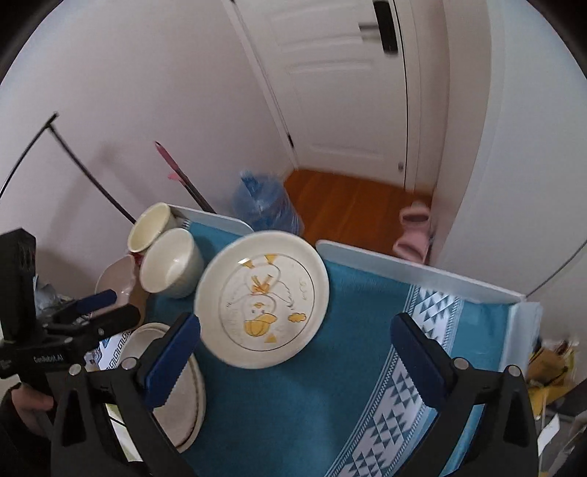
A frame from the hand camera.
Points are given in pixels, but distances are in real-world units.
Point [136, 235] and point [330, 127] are 107.4 centimeters apart.
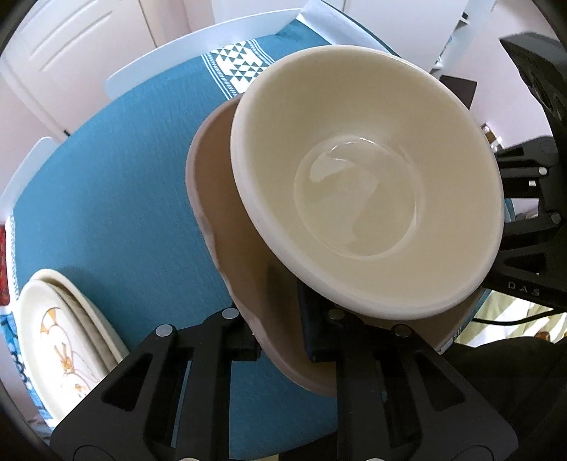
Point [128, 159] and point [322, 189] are 17.0 centimeters apart.
